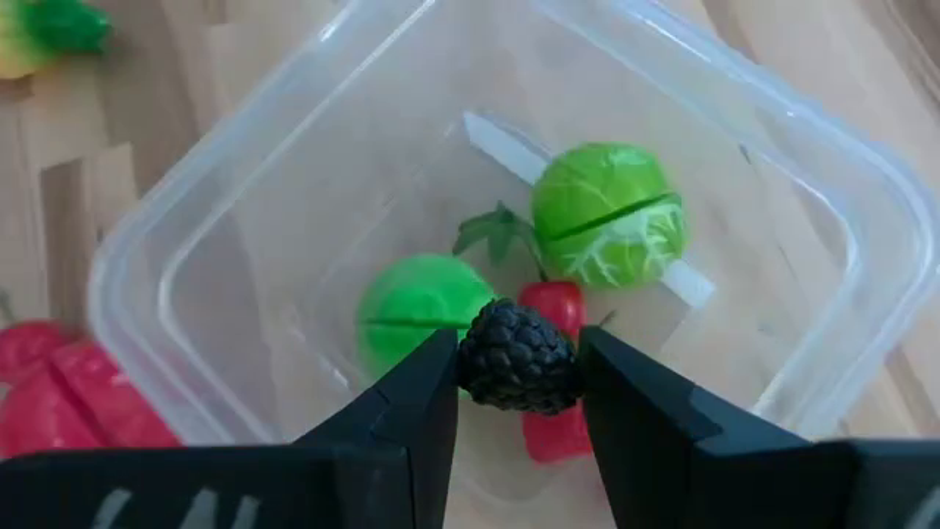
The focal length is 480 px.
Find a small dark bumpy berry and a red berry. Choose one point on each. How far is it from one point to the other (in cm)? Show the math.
Small dark bumpy berry: pixel (517, 369), depth ≈ 9.5 cm
Red berry: pixel (555, 434), depth ≈ 15.8 cm
Gap across the image ≈ 4.0 cm
Depth gap = 15.8 - 9.5 = 6.3 cm
Total distance = sqrt(gap across the image^2 + depth gap^2) = sqrt(4.0^2 + 6.3^2) = 7.5 cm
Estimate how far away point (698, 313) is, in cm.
18.2
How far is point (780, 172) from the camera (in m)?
0.193
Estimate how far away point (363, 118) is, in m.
0.212
